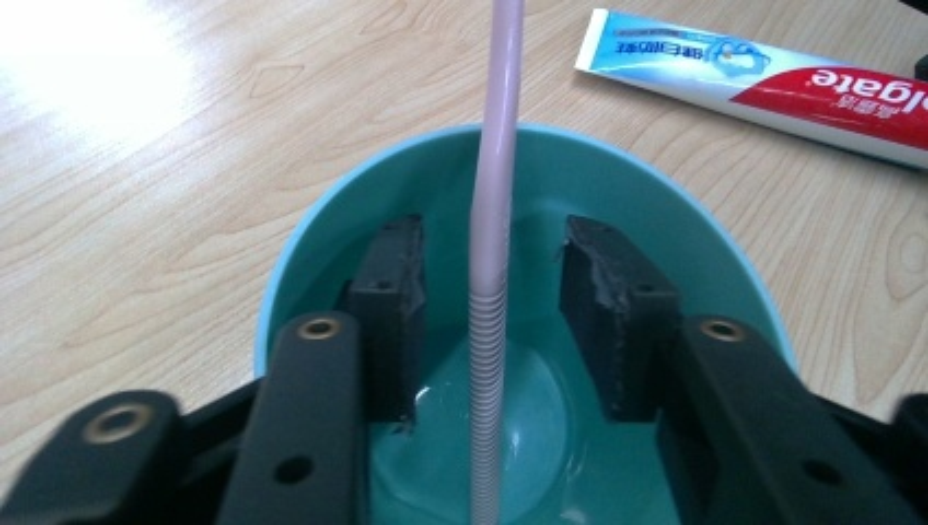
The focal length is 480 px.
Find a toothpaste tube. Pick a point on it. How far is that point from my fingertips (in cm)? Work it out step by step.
Where the fingertips would meet: at (506, 271), depth: about 11.2 cm
Toothpaste tube: at (848, 106), depth: about 22.2 cm
Ahead = object depth - fingertip depth = 22.2 - 11.2 = 11.0 cm
Right of the fingertips: about 17.1 cm
Down from the fingertips: about -7.6 cm
Total distance = sqrt(ahead^2 + right^2 + down^2) = sqrt(11.0^2 + 17.1^2 + (-7.6)^2) = 21.7 cm
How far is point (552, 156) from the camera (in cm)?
9.6
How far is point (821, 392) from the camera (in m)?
0.185
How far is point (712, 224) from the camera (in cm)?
8.6
